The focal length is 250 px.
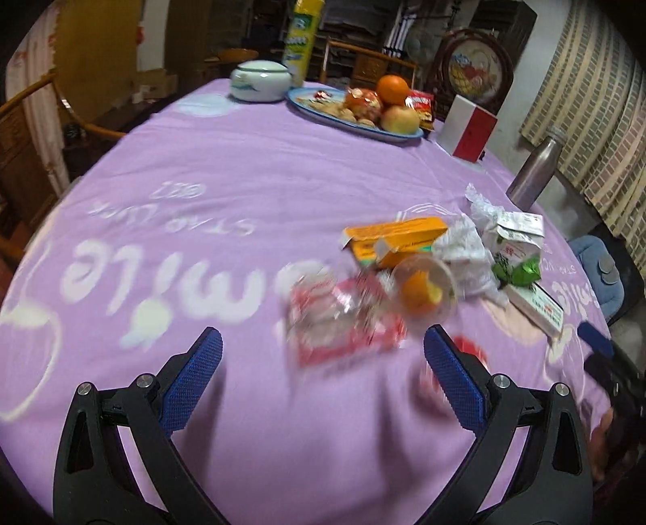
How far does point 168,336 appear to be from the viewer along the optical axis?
134mm

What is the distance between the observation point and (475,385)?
64mm

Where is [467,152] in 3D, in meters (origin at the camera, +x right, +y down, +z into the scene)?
(0.350, -0.259, 0.490)

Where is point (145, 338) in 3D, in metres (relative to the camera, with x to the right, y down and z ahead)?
(-0.117, 0.053, 0.127)

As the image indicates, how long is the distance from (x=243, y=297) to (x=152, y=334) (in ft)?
0.23

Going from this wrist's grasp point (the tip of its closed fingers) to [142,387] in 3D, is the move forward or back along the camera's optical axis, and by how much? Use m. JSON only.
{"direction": "back", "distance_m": 0.074}

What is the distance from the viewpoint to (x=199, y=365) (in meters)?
0.08

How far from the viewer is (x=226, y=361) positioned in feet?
0.45

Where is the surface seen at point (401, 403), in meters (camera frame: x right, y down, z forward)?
(0.052, 0.096, 0.140)

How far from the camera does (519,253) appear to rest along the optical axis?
0.631ft

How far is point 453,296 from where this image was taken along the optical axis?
0.15 metres

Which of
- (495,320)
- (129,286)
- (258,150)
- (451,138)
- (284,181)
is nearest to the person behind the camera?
(129,286)

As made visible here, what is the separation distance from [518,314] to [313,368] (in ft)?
0.79

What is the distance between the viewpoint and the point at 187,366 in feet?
0.24

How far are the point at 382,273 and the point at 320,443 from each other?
0.425 feet

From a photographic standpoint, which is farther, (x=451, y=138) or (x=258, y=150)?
(x=451, y=138)

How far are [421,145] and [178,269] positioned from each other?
51.7 centimetres

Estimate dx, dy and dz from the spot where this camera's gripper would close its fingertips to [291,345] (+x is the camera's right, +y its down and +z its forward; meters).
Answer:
(-0.020, 0.021, 0.023)

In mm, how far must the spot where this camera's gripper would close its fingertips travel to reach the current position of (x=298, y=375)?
42

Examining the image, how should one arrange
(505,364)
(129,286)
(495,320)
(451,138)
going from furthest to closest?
(451,138) → (495,320) → (505,364) → (129,286)

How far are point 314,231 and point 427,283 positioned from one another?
4.32 inches

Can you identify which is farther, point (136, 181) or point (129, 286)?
point (136, 181)

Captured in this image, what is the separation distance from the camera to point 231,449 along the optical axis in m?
0.10

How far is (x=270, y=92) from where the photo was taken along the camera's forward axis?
1.427 ft

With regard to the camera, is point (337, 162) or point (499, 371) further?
point (337, 162)

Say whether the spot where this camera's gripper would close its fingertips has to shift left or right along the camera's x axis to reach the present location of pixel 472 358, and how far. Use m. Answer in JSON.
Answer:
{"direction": "right", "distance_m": 0.059}

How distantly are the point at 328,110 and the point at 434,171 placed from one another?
229 mm
